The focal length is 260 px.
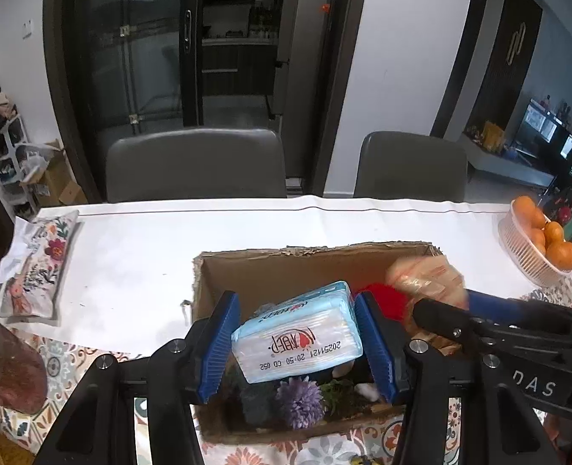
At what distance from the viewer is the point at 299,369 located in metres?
0.092

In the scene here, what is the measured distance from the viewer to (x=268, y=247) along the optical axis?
0.411m

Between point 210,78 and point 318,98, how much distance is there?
1.960 m

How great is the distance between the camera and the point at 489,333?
83 mm

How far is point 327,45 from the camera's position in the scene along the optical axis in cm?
104.0

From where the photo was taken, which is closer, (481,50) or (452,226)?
(452,226)

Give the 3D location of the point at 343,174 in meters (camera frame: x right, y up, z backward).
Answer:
(0.333, 0.336, -1.468)

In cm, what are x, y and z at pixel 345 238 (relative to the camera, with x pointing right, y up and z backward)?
(10.3, -1.0, -44.1)

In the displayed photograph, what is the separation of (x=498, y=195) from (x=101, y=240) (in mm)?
3038

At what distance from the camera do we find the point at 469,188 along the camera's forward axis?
200.2 cm

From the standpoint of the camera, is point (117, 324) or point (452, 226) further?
point (452, 226)

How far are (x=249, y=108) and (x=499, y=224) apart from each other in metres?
2.720

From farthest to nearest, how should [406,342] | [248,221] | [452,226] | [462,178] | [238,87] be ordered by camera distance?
[238,87] → [462,178] → [452,226] → [248,221] → [406,342]

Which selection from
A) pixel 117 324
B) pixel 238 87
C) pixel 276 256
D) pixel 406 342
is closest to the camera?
pixel 406 342

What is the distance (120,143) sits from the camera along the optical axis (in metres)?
0.411

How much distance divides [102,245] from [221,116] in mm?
2445

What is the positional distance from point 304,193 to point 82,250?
4.595 feet

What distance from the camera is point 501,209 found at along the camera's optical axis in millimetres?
575

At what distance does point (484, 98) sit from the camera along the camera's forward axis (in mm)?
1778

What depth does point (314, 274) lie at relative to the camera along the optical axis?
0.242 metres

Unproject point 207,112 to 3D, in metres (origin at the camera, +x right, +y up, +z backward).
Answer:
(-0.862, 1.291, -2.510)

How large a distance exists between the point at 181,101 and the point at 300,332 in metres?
1.387
